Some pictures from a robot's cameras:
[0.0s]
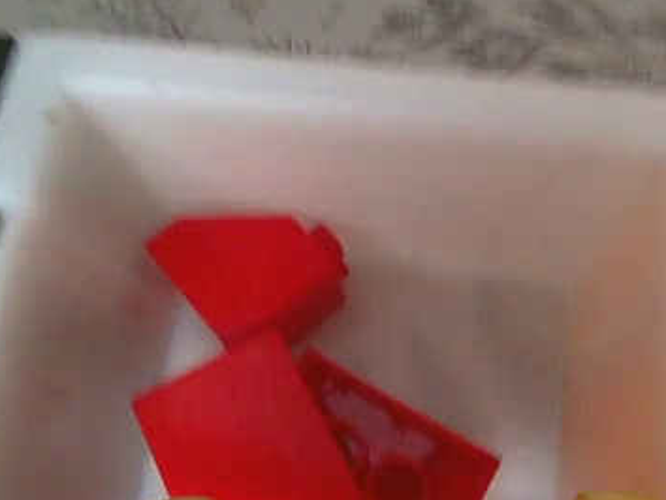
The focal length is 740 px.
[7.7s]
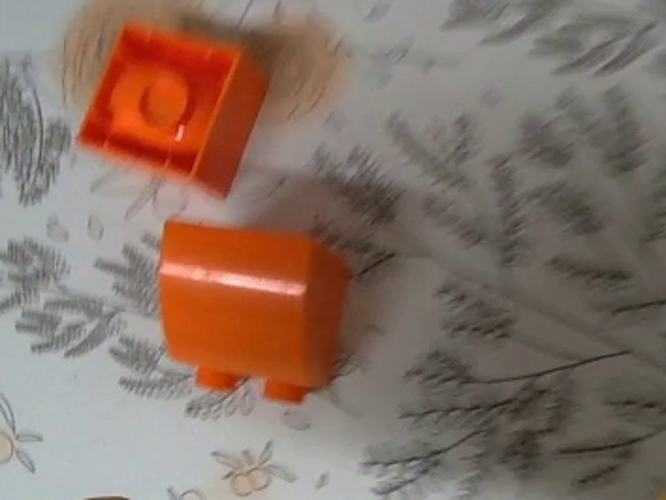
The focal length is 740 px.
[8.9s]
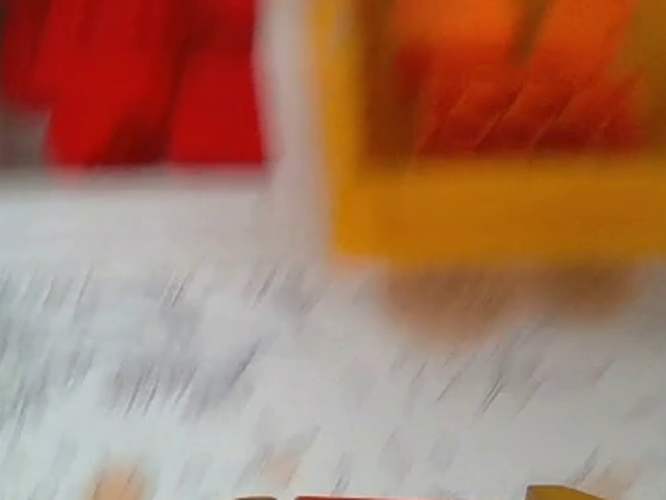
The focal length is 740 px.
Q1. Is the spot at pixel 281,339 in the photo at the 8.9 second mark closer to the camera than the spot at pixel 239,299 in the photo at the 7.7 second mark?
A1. No

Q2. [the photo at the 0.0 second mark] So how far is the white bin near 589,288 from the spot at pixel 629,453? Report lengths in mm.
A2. ~46 millimetres

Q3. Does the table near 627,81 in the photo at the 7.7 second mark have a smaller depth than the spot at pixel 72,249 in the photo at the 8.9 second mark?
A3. Yes

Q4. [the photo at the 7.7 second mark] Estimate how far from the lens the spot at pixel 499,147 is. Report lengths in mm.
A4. ~168 millimetres

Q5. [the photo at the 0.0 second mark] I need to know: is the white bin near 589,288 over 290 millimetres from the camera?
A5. No

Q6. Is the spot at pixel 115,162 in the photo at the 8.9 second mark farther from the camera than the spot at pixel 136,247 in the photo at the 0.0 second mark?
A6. Yes

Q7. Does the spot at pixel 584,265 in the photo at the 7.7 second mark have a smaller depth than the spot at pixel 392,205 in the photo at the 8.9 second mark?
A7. Yes

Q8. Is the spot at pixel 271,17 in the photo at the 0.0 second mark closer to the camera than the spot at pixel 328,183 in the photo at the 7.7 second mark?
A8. No

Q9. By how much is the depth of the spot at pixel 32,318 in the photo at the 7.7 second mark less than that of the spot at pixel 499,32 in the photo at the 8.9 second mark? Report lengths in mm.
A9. 28 millimetres

